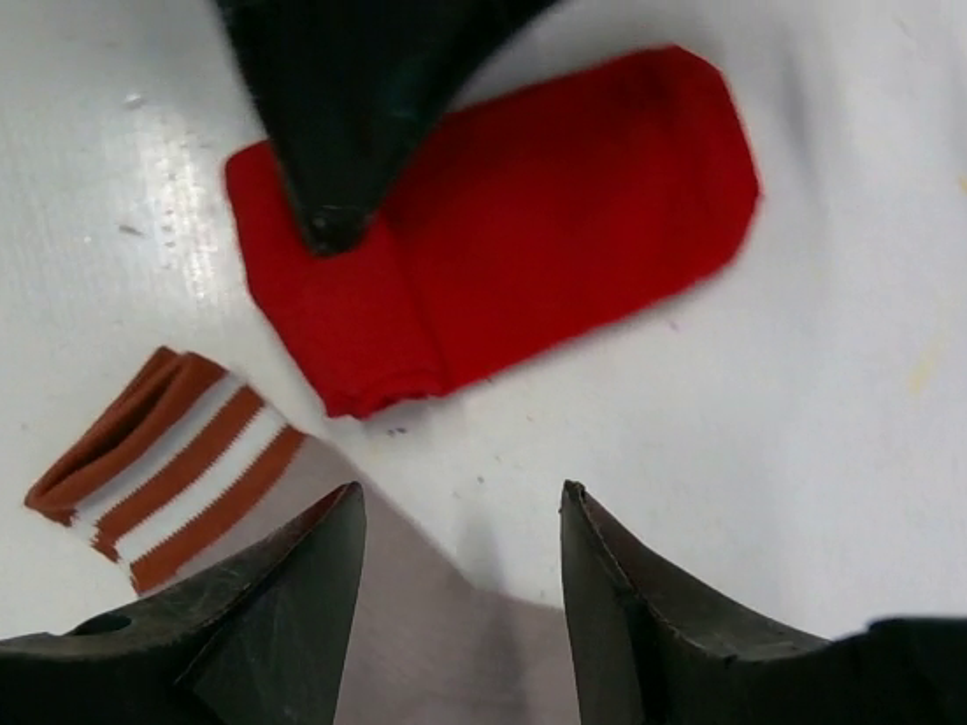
<question>Suppose the striped cuff at [186, 448] and the red sock at [565, 202] swapped spots. In the image, which side of the red sock at [565, 202] would the striped cuff at [186, 448] then be on: right or left?
A. left
B. right</question>
<answer>B</answer>
<question>If the red sock at [565, 202] were shoved sideways into the striped cuff at [186, 448], which side of the red sock at [565, 202] would take the hit, right or left, as the camera sees it?
A. right
B. left</question>
<answer>B</answer>
